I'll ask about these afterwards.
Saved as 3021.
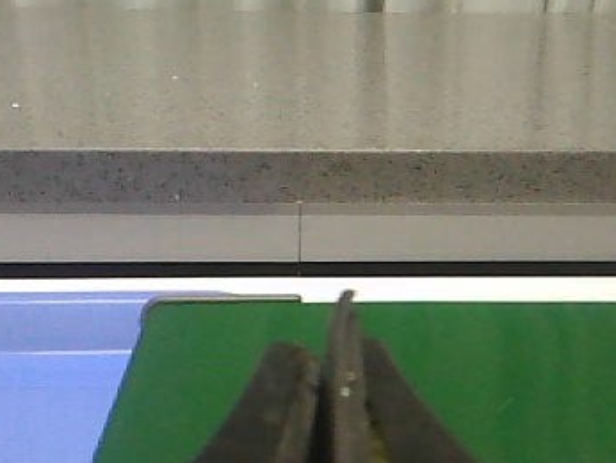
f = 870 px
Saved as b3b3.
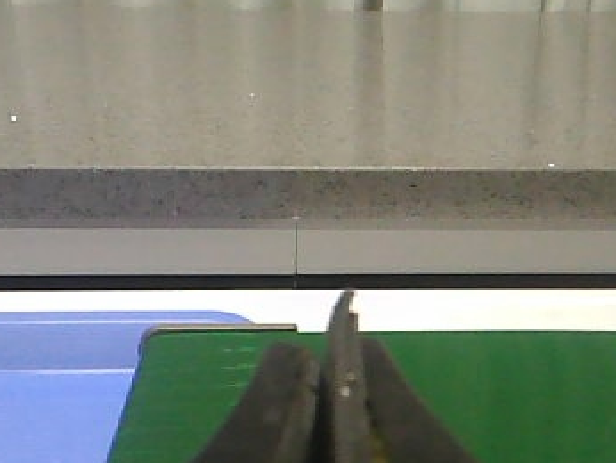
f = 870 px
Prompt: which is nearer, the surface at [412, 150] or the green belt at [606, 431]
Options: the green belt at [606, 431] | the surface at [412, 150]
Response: the green belt at [606, 431]

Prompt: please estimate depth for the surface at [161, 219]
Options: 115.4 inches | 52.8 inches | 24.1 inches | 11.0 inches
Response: 24.1 inches

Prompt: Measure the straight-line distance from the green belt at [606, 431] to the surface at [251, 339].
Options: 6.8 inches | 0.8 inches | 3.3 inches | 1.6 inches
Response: 6.8 inches

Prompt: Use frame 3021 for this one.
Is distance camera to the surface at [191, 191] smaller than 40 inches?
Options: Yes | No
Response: Yes

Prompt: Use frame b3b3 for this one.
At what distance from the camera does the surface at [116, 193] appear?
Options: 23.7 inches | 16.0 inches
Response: 23.7 inches

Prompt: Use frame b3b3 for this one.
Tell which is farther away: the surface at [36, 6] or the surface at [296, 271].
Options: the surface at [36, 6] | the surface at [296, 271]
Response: the surface at [36, 6]

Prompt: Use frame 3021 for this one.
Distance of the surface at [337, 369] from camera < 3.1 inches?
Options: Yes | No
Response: No

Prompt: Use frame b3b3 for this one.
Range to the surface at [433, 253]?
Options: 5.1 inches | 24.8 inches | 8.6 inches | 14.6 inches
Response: 24.8 inches

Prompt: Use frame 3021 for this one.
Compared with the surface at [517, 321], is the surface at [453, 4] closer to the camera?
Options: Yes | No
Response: No

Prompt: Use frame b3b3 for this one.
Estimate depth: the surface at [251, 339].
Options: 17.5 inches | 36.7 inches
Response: 17.5 inches

